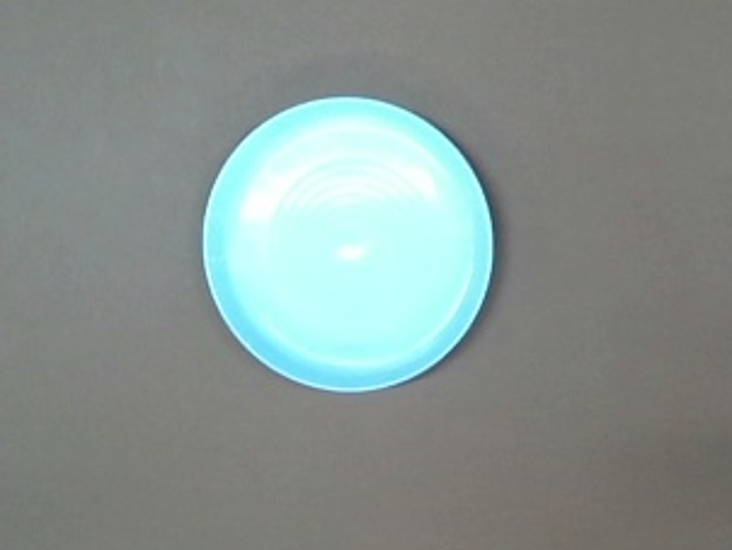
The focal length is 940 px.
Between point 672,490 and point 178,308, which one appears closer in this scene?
point 672,490

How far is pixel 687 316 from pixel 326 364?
23.7 cm

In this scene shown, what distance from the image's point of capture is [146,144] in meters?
0.65

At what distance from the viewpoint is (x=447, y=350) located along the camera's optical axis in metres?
0.60

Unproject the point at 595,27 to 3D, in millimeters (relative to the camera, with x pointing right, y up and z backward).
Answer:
(145, 156, -589)

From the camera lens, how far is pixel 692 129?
1.899 ft

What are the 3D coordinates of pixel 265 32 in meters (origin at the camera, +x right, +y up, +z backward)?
(-0.061, 0.154, -0.630)

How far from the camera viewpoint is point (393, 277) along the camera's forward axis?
0.61 m

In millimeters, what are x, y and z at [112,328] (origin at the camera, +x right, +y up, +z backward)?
(-166, -37, -659)

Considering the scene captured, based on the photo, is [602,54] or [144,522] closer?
[602,54]

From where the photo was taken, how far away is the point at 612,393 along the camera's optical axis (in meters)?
0.60

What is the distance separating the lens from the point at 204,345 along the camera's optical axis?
2.124ft

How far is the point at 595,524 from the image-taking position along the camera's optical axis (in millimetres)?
601

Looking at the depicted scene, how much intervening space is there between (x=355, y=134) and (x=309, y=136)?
1.16 inches

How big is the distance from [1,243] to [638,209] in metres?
0.42

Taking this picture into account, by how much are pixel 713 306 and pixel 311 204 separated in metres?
0.27

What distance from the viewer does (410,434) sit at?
2.043 ft

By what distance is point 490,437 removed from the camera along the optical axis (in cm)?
61.2

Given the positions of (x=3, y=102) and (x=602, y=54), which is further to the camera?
(x=3, y=102)

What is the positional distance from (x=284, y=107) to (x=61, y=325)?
210 mm

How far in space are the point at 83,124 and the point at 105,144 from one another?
0.062 feet
